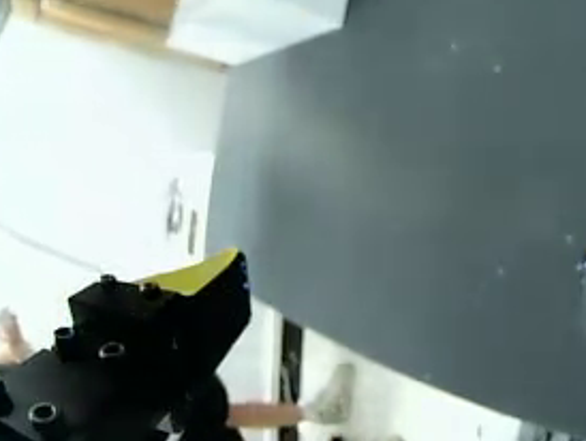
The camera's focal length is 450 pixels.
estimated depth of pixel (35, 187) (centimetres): 143.9
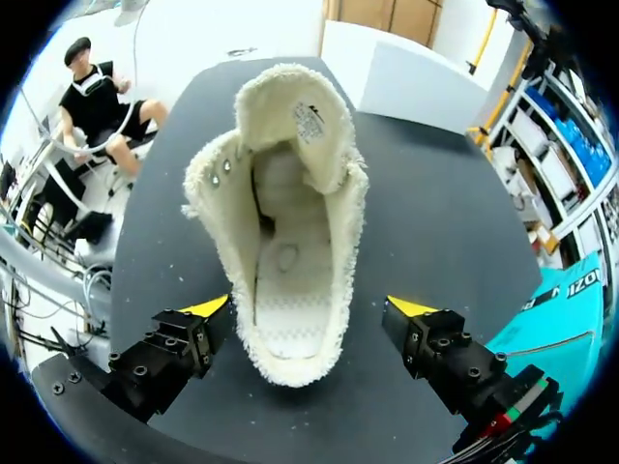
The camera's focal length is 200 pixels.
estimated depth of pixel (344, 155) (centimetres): 10.2
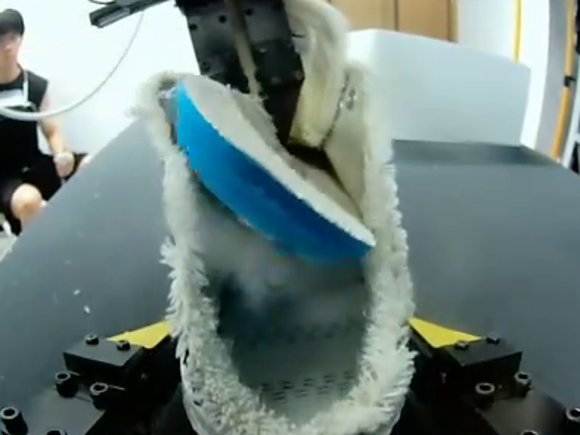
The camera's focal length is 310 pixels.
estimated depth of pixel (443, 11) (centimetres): 124.9
